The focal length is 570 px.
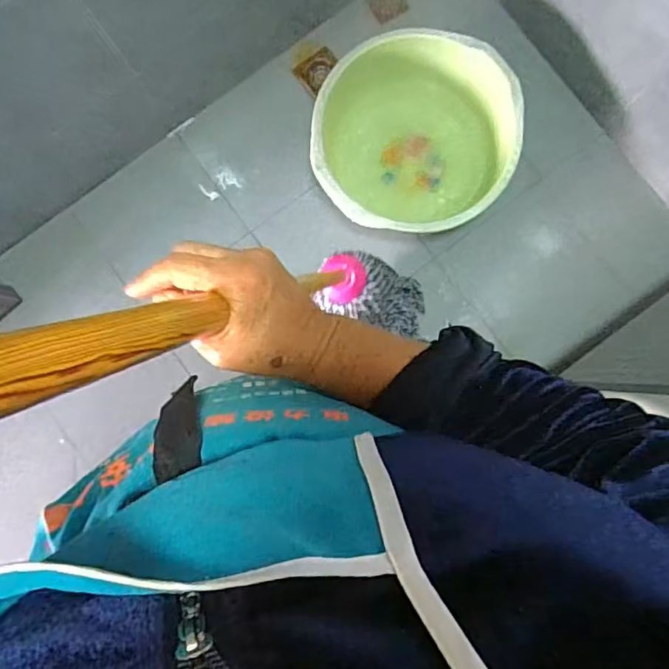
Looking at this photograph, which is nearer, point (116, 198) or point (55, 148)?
point (55, 148)

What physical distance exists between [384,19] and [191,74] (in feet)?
1.515

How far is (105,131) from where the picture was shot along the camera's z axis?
1.177 m

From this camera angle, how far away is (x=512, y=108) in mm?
1123

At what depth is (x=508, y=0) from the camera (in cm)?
122.6

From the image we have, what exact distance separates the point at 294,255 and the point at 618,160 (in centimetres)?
73.2

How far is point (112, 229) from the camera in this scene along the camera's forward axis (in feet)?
4.500

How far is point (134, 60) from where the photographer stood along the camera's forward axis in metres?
1.047

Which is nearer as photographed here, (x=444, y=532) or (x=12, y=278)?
(x=444, y=532)

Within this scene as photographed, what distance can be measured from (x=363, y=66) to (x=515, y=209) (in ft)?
1.455

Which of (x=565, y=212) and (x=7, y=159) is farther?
(x=565, y=212)

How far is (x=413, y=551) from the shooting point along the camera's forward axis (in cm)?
16.9

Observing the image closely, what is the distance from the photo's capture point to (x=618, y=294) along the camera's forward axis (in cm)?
126.4

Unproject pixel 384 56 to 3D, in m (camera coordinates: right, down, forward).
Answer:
(0.100, -0.556, 1.147)

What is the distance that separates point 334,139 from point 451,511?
112.9cm

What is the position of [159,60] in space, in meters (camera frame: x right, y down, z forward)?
(-0.335, -0.524, 1.094)

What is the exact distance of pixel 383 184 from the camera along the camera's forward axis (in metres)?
1.276

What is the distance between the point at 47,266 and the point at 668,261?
4.534 feet

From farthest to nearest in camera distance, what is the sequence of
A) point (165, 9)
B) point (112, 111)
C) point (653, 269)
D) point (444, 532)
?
point (653, 269)
point (112, 111)
point (165, 9)
point (444, 532)

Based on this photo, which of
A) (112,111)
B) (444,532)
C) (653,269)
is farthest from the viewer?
(653,269)

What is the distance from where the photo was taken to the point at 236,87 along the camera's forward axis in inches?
50.52

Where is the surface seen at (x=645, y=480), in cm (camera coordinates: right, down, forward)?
(14.6, 6.9, 27.0)

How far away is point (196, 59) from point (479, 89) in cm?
57.3
